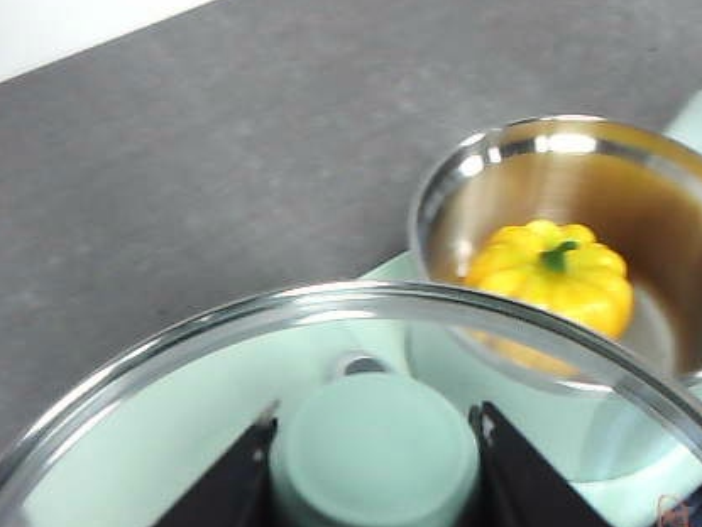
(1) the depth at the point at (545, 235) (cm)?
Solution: 37.2 cm, roughly.
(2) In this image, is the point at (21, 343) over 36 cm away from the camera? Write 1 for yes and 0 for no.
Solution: 1
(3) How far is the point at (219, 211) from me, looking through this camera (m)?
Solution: Around 0.540 m.
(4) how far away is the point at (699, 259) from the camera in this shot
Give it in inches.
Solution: Roughly 14.2 in from the viewpoint.
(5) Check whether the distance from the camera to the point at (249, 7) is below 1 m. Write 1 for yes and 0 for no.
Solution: 1
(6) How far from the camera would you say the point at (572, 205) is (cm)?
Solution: Approximately 39.0 cm.
